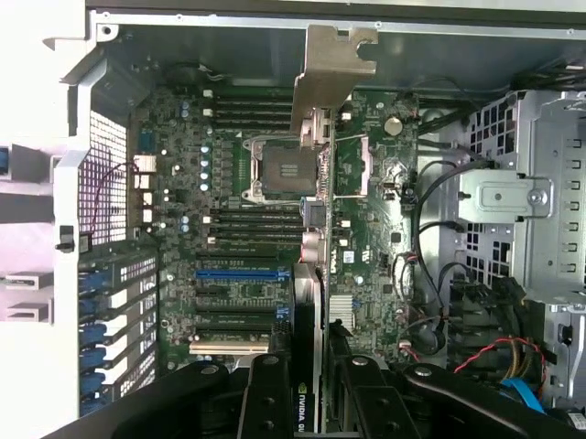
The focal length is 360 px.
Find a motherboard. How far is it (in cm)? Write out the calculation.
Pixel: (241, 210)
Edges: (148, 232), (409, 213)
Apparent size = √((409 - 148)² + (232 - 213)²) = 262 px
Actual size ≈ 29.0 cm
Distance from the camera = focal length × actual size / apparent size = 360 × 29.0 / 262 = 39.8 cm
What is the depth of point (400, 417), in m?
0.076
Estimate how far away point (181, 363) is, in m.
0.404
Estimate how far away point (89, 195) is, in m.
0.277
